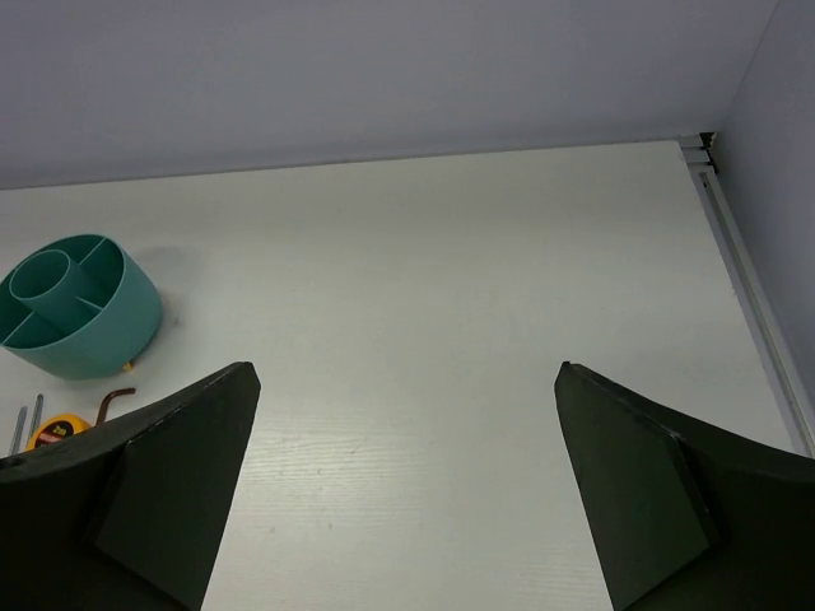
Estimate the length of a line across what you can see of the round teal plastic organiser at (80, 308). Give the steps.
Physical size ≈ 14.5 cm
Opposite edges: (27, 258), (124, 366)
Size in the image = √((124 - 27)² + (366 - 258)²) = 145 px
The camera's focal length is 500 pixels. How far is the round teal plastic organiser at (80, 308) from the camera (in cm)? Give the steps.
Distance from the camera = focal length × physical size / size in the image = 500 × 14.5 / 145 = 50.0 cm
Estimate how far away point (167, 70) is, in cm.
62.5
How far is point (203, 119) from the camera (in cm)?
68.5
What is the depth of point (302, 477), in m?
0.468
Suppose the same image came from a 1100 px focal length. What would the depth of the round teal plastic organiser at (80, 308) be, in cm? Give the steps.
Distance from the camera = focal length × physical size / size in the image = 1100 × 14.5 / 145 = 110.0 cm
